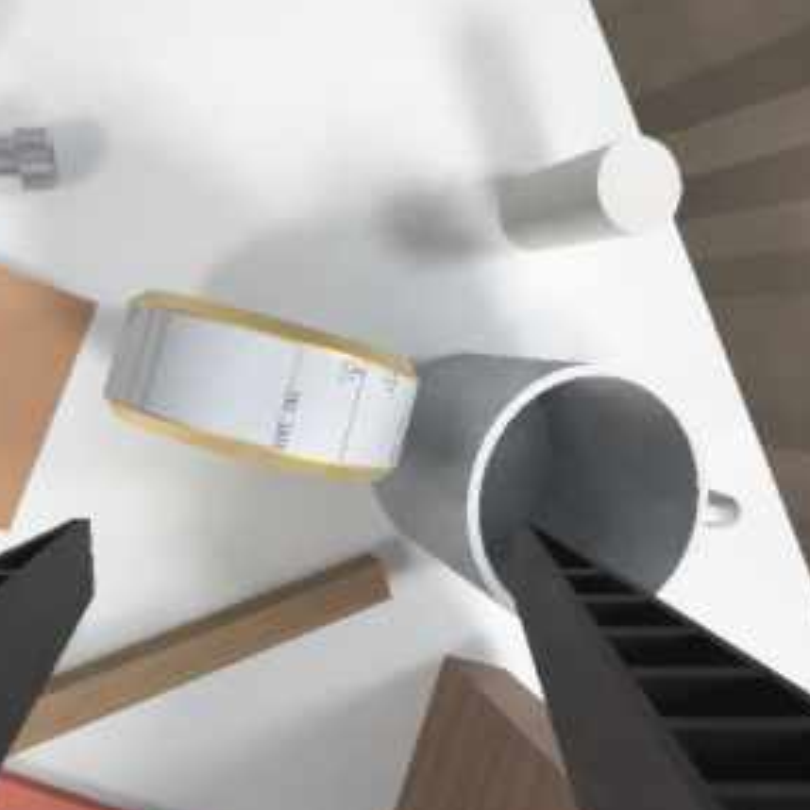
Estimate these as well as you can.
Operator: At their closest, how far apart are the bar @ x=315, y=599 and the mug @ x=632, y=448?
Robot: 1.3 cm
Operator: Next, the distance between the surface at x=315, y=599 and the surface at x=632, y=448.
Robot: 11.5 cm
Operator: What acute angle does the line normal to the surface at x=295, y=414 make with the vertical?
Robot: 1°
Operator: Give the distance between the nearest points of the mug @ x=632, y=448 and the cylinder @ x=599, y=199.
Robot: 4.2 cm
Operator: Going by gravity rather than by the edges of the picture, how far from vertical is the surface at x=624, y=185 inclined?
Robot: 90°
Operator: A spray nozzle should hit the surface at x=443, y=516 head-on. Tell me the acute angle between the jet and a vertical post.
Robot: 90°
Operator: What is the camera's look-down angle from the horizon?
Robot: 69°
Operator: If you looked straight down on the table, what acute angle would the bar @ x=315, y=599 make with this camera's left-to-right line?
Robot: 16°
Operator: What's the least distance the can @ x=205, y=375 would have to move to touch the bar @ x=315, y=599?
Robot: 4.2 cm
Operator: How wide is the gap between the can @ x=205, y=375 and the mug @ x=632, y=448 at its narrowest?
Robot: 0.7 cm
